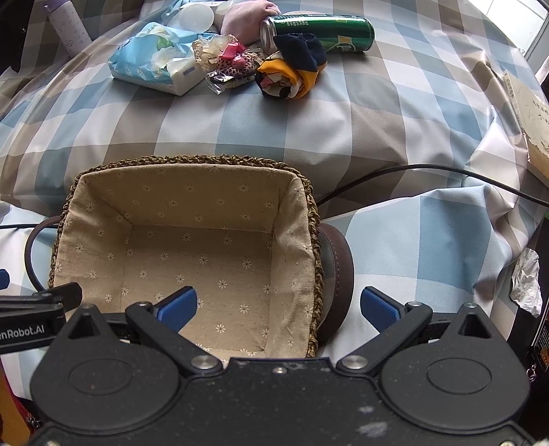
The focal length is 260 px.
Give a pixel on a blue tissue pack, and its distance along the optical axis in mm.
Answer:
[154, 61], 204 mm

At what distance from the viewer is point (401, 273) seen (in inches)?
6.05

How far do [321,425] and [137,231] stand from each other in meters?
0.286

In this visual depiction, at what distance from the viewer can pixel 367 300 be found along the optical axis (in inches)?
4.91

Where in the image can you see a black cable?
[428, 166]

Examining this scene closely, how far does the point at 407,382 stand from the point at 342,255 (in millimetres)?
106

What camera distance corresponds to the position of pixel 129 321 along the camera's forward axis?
0.260ft

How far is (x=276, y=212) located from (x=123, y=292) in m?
0.191

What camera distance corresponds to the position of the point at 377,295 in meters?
0.117

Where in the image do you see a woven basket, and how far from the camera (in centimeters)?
(310, 213), 18.6 centimeters

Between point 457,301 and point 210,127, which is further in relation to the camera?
point 210,127

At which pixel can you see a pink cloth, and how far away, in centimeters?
(247,20), 23.6 centimeters

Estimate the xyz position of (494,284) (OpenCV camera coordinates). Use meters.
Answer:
(0.155, 0.041, 0.133)

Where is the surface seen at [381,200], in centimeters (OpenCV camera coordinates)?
(10.5, -2.8, 25.1)

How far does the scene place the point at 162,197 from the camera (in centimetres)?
22.7

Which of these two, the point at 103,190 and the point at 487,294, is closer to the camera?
the point at 487,294

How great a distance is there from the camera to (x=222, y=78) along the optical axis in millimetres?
214

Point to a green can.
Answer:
(318, 33)

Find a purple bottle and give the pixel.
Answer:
(67,27)

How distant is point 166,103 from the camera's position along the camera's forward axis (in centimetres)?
23.2

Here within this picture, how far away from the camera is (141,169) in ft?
0.644

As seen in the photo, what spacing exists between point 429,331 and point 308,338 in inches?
3.66
